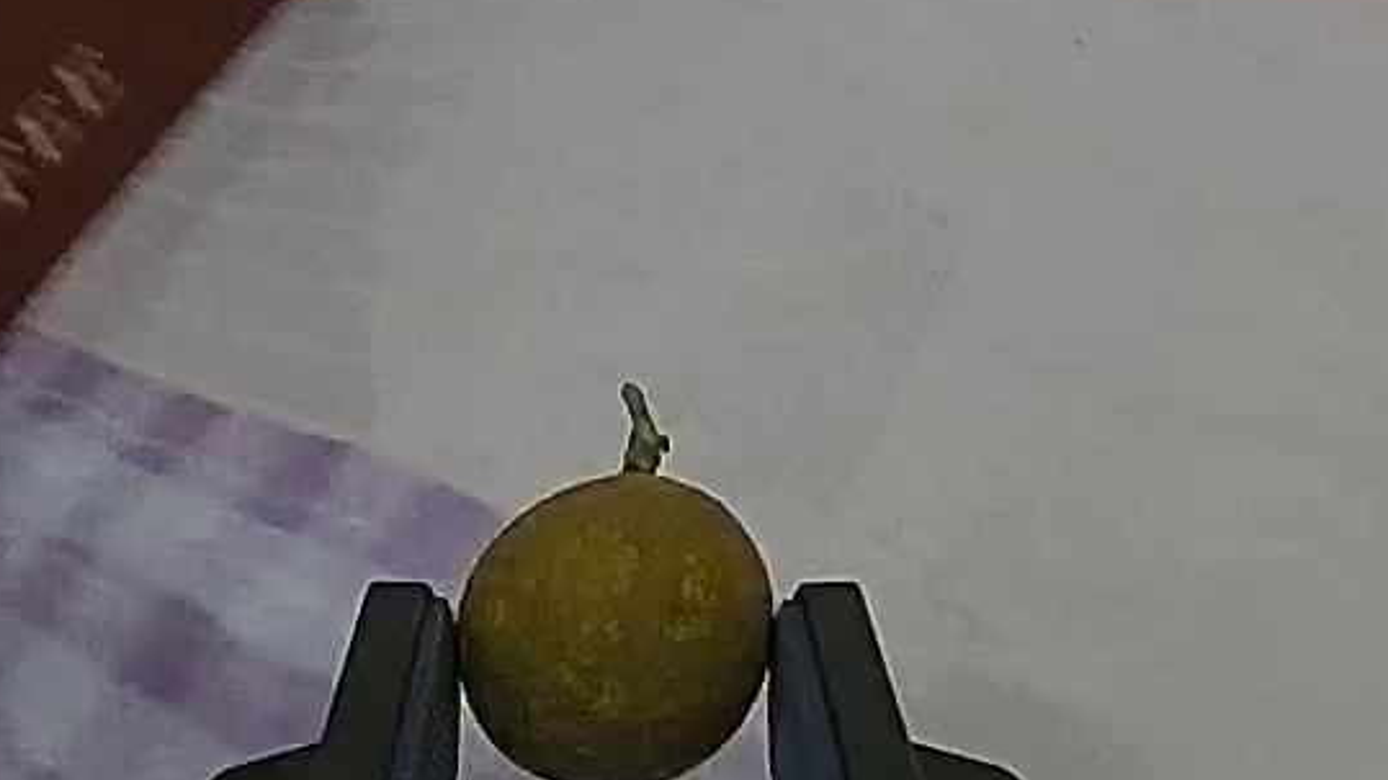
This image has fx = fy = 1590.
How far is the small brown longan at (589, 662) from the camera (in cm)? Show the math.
Actual size ~ 2.5 cm
Endpoints: (504, 759), (726, 508)
Size in the image = sqrt((726 - 504)**2 + (759 - 508)**2) = 335 px
Distance from the camera = focal length * actual size / size in the image = 1590 * 2.5 / 335 = 11.9 cm
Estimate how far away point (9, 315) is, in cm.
22.9
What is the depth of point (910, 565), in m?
0.170
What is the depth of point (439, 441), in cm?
19.5
